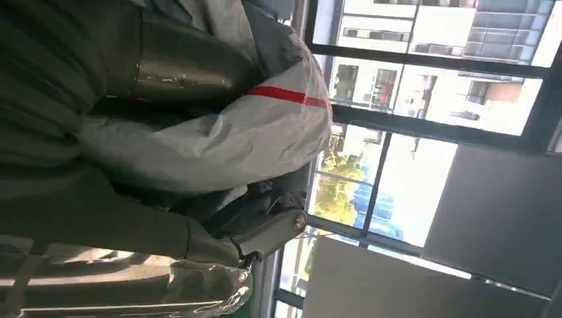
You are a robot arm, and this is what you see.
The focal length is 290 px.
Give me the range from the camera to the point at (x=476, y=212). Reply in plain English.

Seen from the camera, the point at (x=476, y=212) lies at a depth of 2.39 m.

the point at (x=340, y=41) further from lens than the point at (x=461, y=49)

yep

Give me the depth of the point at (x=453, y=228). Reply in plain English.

The camera sees the point at (x=453, y=228) at a depth of 2.47 m.

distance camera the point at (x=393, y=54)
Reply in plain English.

The z-distance from the camera to the point at (x=393, y=54) is 2.47 m.

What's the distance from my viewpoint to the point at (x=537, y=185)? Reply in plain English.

The distance between the lens and the point at (x=537, y=185) is 2.20 m.

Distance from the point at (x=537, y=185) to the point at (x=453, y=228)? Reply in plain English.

Going straight from the point at (x=453, y=228) to the point at (x=537, y=185) covers 0.68 m.

